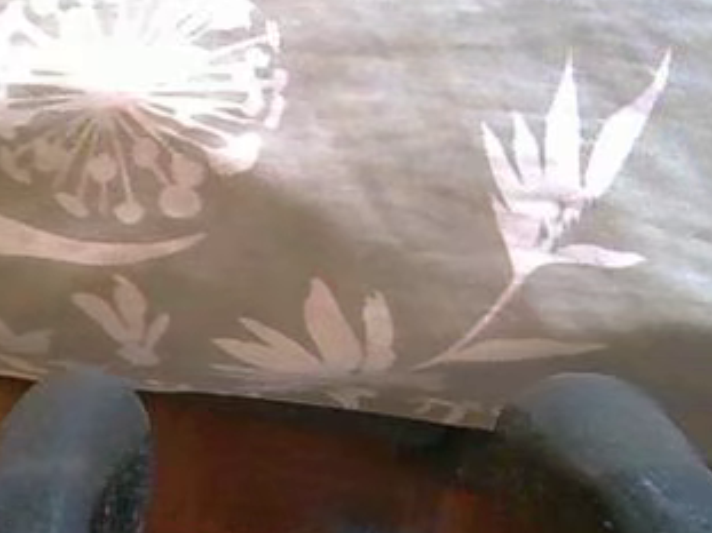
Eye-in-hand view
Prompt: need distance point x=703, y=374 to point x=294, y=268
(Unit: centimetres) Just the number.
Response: 12.4

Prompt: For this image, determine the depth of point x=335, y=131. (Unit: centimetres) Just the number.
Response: 26.4

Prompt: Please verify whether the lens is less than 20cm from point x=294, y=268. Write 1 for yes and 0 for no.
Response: 0

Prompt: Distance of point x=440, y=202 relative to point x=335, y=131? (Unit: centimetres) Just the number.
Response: 3.5

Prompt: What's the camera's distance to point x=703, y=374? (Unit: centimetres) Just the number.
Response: 28.4

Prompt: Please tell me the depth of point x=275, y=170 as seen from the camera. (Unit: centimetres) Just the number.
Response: 26.4

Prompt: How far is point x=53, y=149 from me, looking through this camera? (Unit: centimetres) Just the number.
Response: 26.5

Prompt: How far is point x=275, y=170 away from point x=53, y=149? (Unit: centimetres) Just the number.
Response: 6.4

